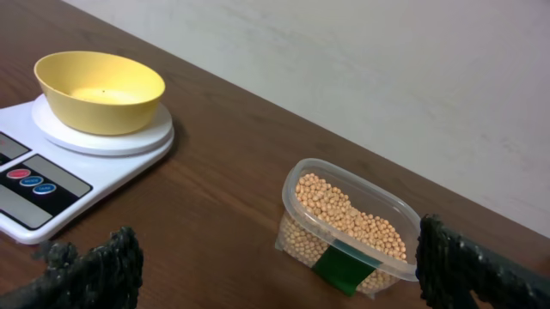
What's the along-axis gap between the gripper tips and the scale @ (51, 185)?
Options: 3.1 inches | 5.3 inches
5.3 inches
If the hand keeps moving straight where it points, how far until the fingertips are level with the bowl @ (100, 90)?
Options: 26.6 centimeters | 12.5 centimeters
26.6 centimeters
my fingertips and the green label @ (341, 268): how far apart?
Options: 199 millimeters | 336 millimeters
199 millimeters
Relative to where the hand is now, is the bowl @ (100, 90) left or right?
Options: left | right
left
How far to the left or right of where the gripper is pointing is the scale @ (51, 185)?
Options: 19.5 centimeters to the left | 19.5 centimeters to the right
19.5 centimeters to the left
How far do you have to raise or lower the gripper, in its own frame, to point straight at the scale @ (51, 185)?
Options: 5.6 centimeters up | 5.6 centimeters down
5.6 centimeters down
